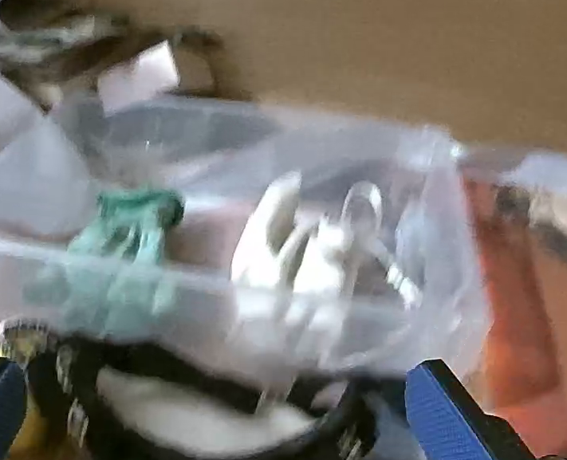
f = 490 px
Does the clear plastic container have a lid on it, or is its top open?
Its top is open, with no lid on it.
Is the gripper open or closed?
Open
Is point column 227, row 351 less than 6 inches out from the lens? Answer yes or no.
No.
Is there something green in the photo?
Yes, there is something green in the photo.
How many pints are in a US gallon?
Eight pints
